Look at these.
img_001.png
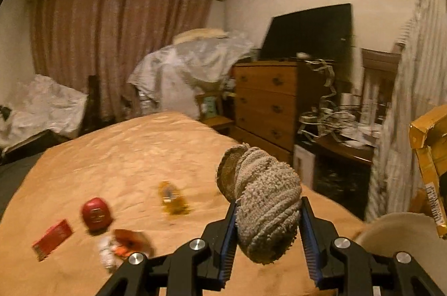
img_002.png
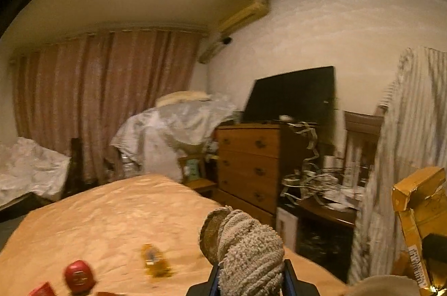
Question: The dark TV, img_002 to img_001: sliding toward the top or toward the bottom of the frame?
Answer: toward the top

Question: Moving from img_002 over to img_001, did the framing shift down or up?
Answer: down

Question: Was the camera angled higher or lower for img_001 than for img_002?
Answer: lower

